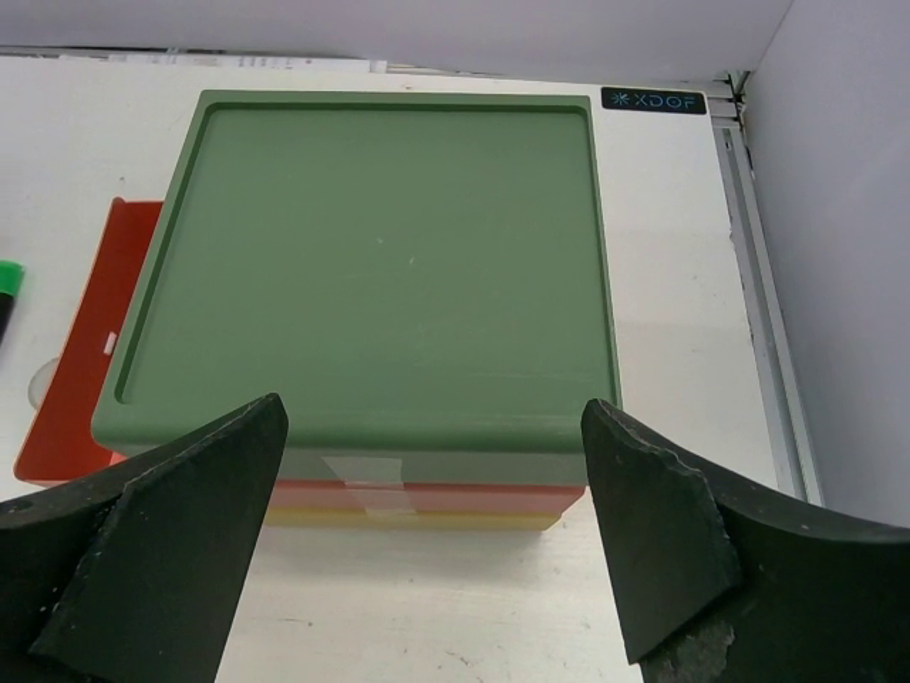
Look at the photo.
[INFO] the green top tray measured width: 19.4 centimetres
